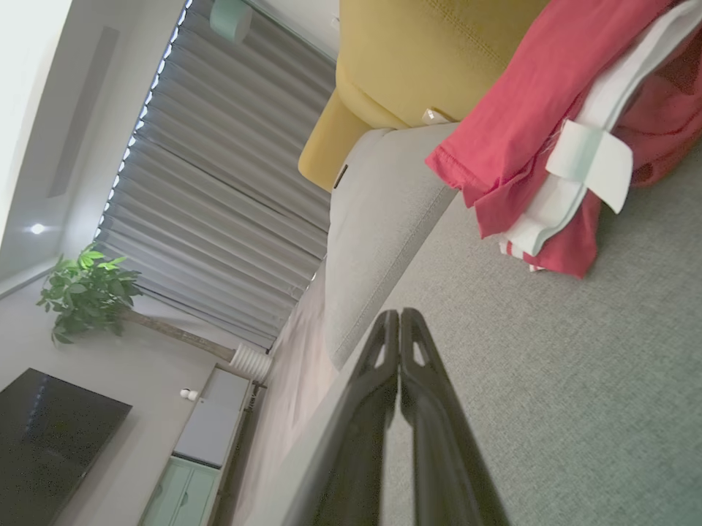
Point column 102, row 430 sits 2.45 m from the camera.
In this photo, of point column 281, row 437 and point column 352, row 72, the one closer to the camera is point column 352, row 72.
Point column 370, row 242 sits 0.76 m from the camera.
In camera coordinates, point column 308, row 359 has a depth of 2.40 m.
